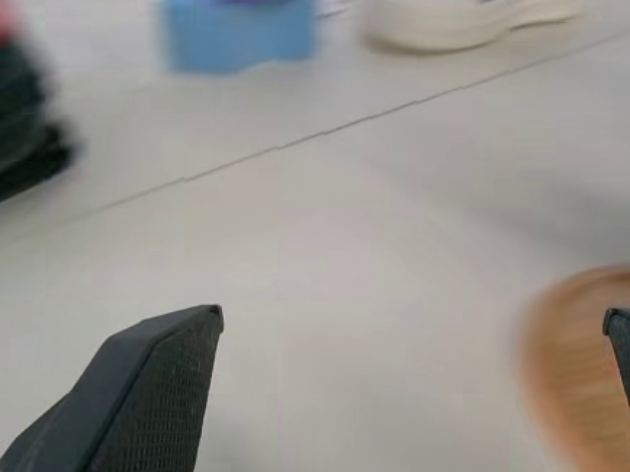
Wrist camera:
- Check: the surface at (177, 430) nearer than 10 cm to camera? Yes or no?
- yes
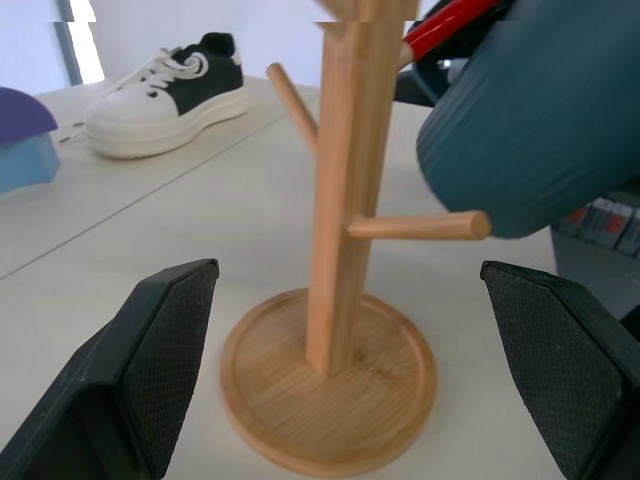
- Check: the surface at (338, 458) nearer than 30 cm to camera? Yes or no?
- yes
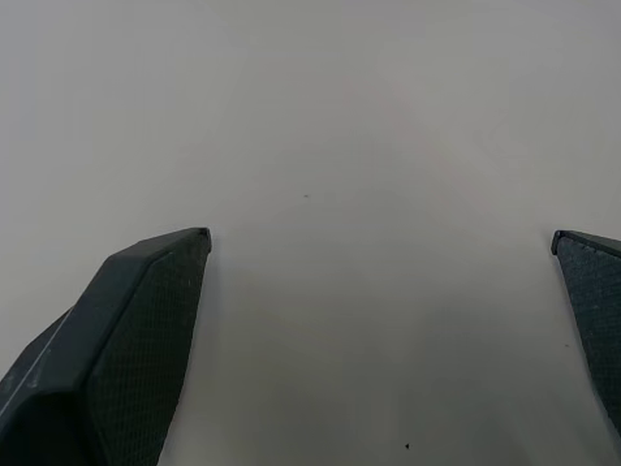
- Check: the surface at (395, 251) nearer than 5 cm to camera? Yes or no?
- no
